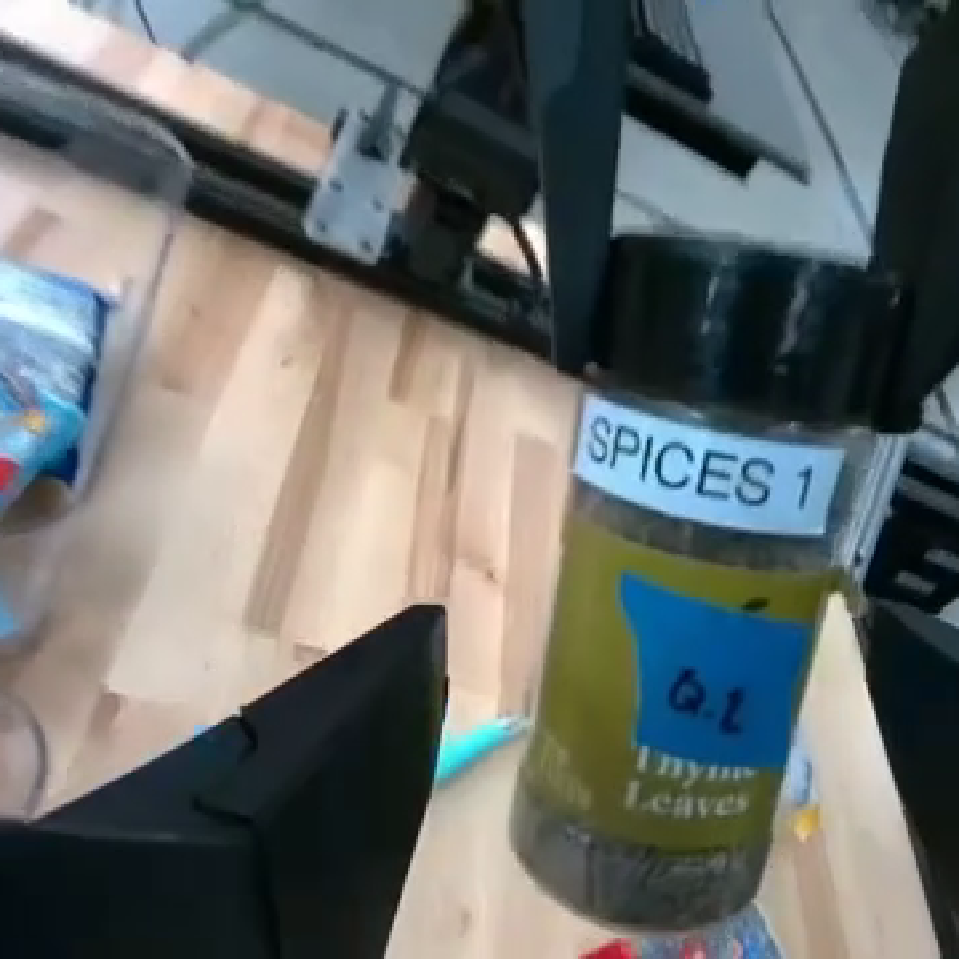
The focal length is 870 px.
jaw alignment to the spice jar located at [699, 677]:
Right: 5 mm / down: 9 mm
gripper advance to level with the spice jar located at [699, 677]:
6 mm
